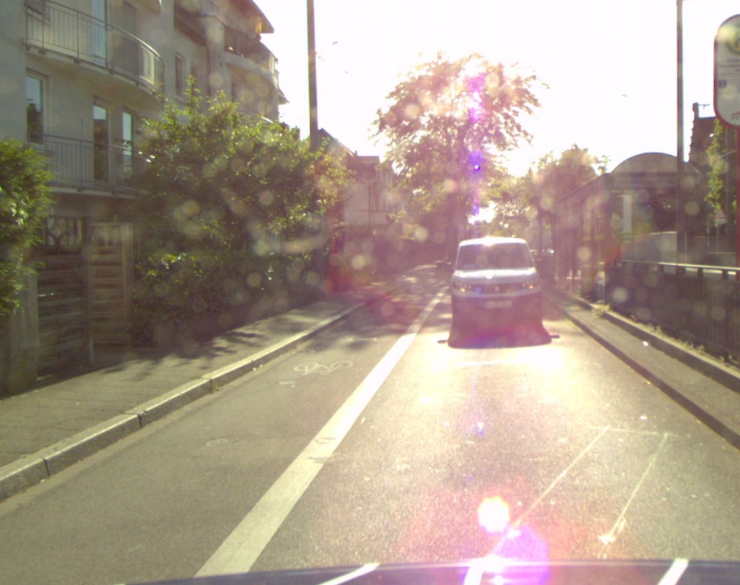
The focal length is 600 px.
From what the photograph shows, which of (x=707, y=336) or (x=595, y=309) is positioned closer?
(x=707, y=336)

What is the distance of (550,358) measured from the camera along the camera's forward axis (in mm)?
8812

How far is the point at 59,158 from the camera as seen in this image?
1429cm

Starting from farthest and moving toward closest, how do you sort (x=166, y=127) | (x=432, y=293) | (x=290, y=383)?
1. (x=432, y=293)
2. (x=166, y=127)
3. (x=290, y=383)

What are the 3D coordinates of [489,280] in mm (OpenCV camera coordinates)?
(2459, -224, 11648)

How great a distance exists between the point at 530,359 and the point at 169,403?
477 centimetres

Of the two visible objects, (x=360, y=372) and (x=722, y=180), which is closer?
(x=360, y=372)

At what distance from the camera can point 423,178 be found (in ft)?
180

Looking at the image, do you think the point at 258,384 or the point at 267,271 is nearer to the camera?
the point at 258,384

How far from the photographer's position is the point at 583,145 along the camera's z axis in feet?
200

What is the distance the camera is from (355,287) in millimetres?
24008

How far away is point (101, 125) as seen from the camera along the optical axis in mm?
19066

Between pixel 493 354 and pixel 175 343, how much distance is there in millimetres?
4950

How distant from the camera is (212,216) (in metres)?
14.5

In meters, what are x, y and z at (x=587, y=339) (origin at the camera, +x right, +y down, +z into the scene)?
(3.81, 0.80, 9.87)

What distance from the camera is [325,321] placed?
14297 mm

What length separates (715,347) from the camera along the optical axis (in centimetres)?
578

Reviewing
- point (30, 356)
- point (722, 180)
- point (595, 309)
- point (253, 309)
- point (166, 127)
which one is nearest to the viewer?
point (30, 356)

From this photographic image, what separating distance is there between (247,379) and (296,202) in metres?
8.08

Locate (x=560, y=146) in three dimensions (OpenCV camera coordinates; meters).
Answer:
(22.35, -16.71, 65.54)

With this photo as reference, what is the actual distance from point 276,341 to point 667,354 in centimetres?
688

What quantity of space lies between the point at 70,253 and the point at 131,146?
8.44 metres

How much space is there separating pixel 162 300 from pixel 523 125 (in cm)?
3673
